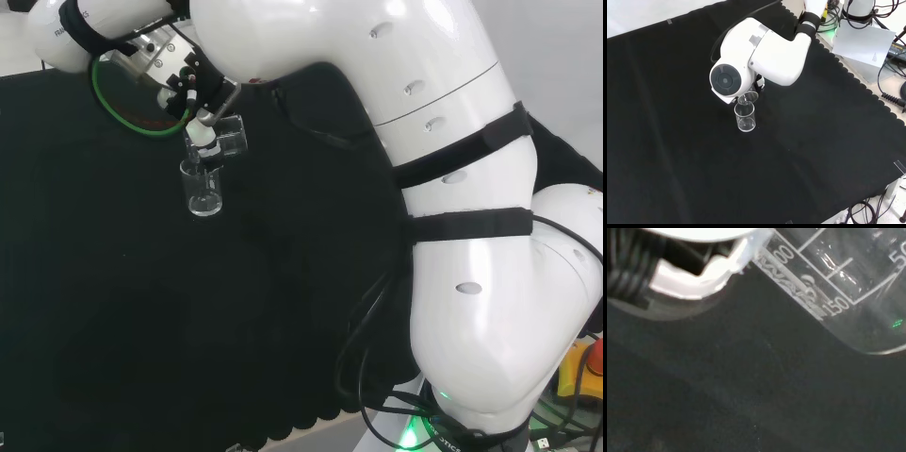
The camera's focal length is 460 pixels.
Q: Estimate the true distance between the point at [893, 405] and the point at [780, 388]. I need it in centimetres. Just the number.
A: 9.5
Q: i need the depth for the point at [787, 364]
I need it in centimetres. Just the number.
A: 29.1
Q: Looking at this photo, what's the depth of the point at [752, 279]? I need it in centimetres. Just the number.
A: 28.5
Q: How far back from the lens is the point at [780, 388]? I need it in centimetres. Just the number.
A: 28.8
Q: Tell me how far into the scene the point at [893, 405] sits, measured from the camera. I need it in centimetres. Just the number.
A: 33.0
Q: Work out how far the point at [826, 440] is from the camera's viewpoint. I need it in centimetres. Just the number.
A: 30.0
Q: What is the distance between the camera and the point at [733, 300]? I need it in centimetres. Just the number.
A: 27.8
